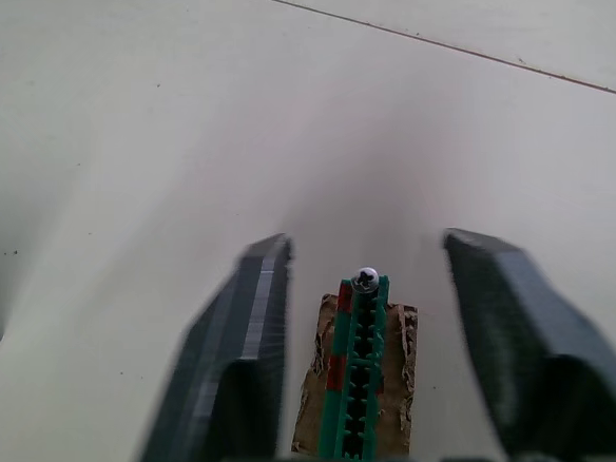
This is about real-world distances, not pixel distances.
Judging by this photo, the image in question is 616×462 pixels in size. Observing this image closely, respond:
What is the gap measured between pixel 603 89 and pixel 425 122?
68 mm

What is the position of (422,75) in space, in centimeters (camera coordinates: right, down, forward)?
(4.2, -5.8, 15.1)

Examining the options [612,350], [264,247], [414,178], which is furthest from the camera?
[414,178]

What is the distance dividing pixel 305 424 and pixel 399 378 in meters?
0.024

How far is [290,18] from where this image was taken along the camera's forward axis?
171 millimetres

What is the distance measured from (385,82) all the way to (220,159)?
0.066 metres

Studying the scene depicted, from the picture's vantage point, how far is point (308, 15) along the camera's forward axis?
17.1cm

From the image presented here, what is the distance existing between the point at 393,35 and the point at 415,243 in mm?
94

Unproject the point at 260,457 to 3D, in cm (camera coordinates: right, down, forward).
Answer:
(-0.8, 3.8, 7.0)

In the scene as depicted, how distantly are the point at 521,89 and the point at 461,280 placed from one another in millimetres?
93

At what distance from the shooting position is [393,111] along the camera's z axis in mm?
143

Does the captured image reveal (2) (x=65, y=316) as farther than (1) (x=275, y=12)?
No

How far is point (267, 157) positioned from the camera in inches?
5.35

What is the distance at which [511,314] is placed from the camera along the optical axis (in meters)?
0.067

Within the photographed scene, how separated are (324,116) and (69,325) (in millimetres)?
102

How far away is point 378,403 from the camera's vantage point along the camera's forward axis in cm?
8.9

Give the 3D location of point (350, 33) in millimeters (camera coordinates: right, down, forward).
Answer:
(17, -80, 164)

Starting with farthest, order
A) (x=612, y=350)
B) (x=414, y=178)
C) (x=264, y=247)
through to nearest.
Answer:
(x=414, y=178), (x=264, y=247), (x=612, y=350)

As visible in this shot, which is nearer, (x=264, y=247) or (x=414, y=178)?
(x=264, y=247)

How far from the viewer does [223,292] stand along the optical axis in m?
0.073

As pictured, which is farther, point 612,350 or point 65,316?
point 65,316

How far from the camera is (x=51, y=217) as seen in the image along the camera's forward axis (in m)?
0.132

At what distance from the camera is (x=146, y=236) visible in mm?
125
